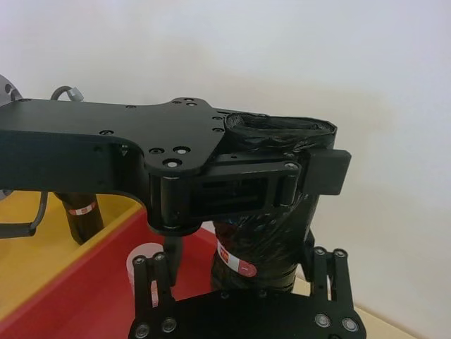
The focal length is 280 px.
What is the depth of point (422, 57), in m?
0.182
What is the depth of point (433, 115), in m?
0.194
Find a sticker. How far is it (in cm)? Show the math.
Position in the image: (238, 265)
Edges: (218, 250), (254, 275)
Apparent size = sqrt((254 - 218)^2 + (275 - 250)^2) = 44 px
Physical size ≈ 2.2 cm
Distance = focal length * physical size / apparent size = 280 * 2.2 / 44 = 14.0 cm
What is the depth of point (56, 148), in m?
0.097
